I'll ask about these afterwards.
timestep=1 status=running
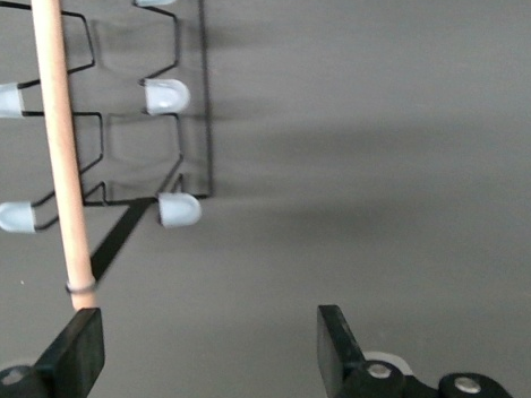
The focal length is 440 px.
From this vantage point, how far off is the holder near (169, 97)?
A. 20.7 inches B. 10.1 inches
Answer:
B
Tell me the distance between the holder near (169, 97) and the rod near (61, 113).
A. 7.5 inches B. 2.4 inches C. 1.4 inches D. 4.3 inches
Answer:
B
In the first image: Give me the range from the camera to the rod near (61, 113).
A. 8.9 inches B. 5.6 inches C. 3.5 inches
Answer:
A
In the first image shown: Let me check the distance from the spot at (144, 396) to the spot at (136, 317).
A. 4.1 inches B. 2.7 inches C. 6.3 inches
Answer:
A
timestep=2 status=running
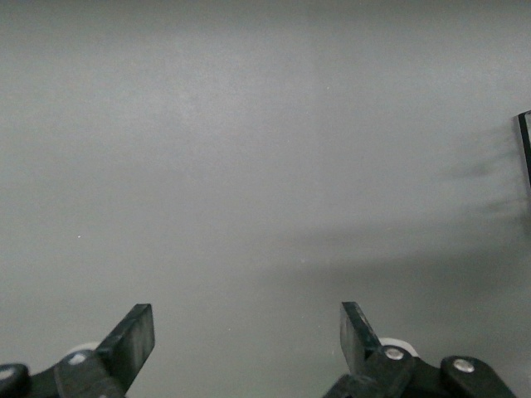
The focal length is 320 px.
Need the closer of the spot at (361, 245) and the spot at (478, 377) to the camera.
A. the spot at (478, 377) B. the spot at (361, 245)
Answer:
A
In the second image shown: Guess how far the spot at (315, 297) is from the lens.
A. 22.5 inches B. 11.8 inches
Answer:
A
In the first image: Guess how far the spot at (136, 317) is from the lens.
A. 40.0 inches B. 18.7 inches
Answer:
B
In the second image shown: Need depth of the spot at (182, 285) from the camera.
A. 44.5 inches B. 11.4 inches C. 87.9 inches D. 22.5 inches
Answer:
D
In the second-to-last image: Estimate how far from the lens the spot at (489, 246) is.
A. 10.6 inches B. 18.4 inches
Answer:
B
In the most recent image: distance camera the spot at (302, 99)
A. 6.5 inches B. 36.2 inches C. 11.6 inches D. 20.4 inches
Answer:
D
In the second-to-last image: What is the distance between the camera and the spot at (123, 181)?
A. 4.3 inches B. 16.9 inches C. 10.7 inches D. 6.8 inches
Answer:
B
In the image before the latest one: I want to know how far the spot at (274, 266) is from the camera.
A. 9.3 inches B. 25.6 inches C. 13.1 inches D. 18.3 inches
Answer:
D
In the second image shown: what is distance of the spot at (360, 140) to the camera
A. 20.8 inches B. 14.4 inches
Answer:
A
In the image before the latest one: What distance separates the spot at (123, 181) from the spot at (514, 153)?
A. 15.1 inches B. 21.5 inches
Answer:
A
